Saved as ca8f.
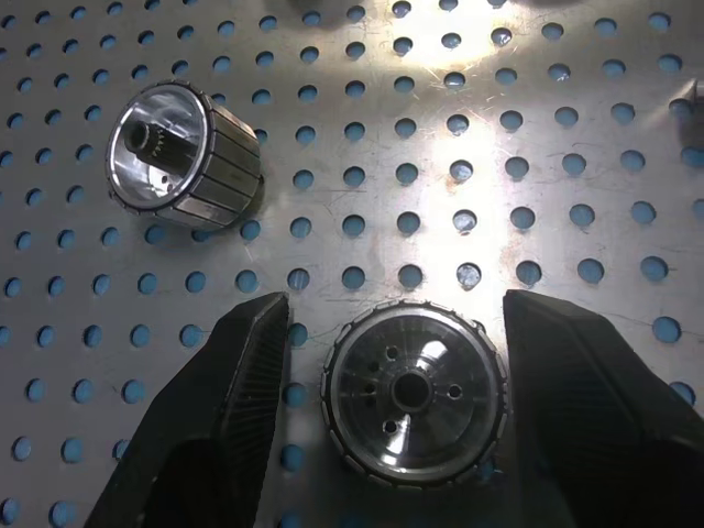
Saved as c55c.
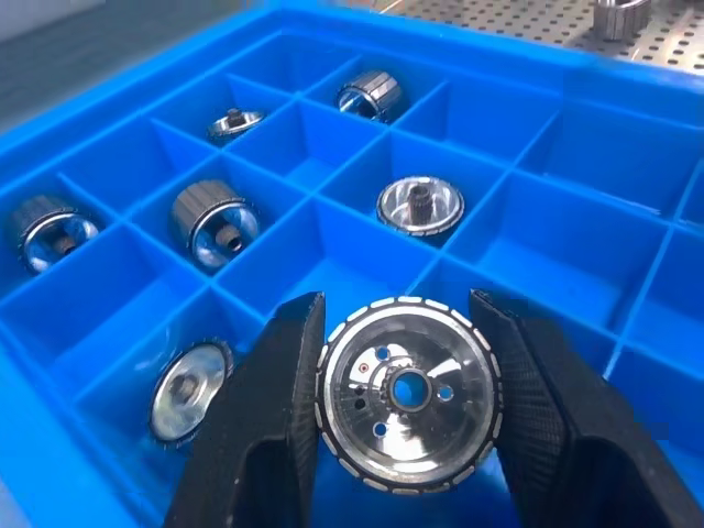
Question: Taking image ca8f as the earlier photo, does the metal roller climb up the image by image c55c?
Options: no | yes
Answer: no

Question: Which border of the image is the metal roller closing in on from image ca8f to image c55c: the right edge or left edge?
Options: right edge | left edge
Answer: right edge

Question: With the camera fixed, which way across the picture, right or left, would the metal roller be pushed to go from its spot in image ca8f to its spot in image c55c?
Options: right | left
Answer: right

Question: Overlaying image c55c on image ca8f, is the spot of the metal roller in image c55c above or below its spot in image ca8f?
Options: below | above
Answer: below

